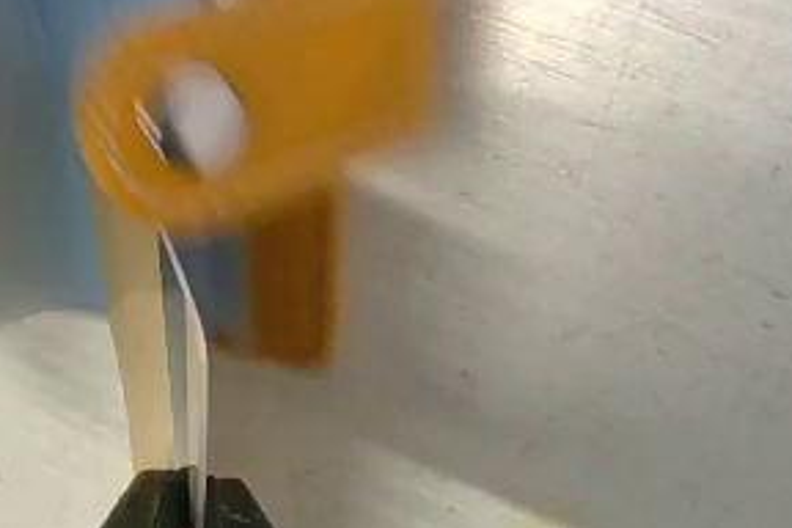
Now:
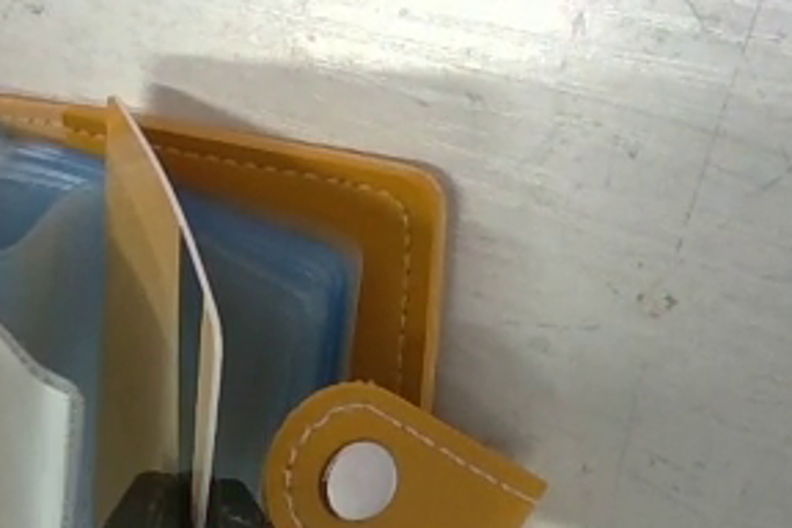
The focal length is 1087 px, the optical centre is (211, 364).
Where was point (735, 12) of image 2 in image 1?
out of view
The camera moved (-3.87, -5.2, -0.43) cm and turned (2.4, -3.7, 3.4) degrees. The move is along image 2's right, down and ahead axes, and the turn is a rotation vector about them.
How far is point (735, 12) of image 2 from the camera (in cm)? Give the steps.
In image 1: out of view, so can't triangulate
Depth by eye ≈ 10.6 cm
